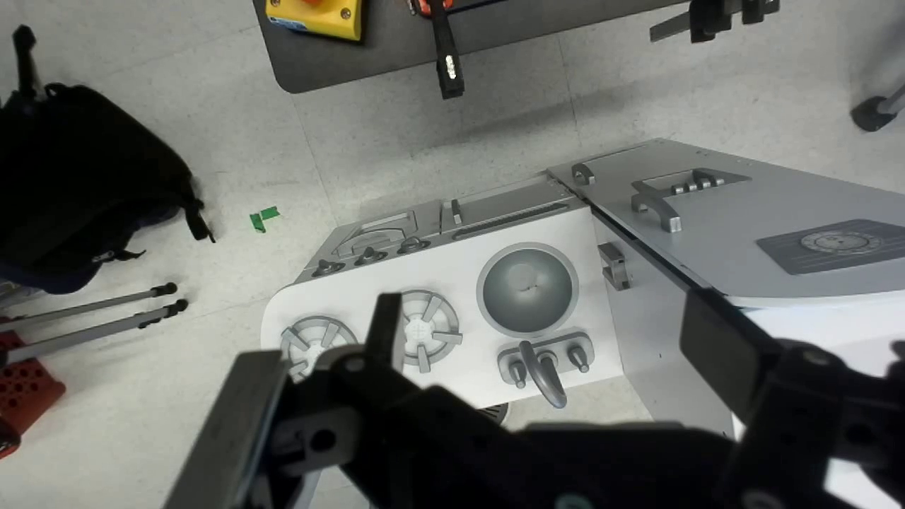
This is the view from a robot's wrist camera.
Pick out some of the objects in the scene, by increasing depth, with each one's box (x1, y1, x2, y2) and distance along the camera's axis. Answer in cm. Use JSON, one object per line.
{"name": "white toy kitchen", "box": [261, 139, 905, 436], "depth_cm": 84.8}
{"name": "black backpack", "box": [0, 25, 214, 293], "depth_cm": 102.2}

